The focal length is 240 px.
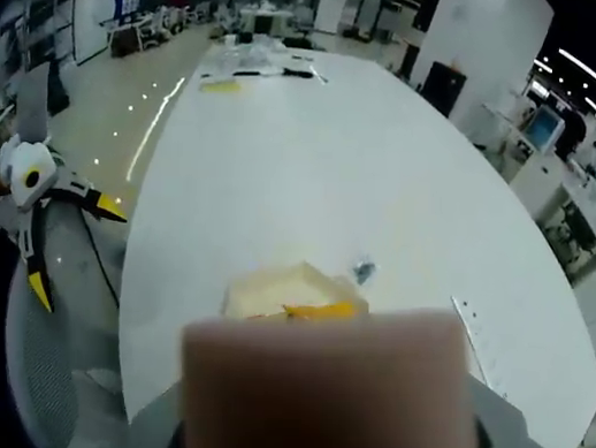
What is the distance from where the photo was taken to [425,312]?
0.351 metres

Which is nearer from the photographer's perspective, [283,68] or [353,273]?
[353,273]

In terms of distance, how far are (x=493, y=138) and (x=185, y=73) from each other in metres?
4.432

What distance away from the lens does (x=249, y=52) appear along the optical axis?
0.952 m

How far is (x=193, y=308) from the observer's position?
1.035 ft

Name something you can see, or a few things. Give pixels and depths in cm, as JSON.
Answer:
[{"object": "beige container", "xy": [281, 289], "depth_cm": 34.9}, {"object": "white worktop", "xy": [330, 168], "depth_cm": 54.6}, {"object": "blurred beige block", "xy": [322, 400], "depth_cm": 5.2}]

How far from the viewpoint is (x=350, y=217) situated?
46.4cm

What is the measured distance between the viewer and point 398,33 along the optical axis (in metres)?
4.315

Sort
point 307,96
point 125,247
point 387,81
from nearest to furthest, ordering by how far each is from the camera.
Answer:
point 125,247 < point 307,96 < point 387,81

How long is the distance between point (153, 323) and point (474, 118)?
2.999 meters

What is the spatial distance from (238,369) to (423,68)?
3.416 m

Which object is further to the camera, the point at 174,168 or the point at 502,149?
the point at 502,149

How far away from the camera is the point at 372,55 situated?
4.302 m

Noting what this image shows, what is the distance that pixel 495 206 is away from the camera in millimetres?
576

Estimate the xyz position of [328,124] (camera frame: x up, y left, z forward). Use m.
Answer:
(0.292, -0.086, 0.674)

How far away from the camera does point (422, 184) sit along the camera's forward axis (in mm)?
568

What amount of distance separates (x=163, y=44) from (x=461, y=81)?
21.232 ft

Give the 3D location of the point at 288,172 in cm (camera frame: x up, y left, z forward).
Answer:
(11.1, 2.2, 51.7)
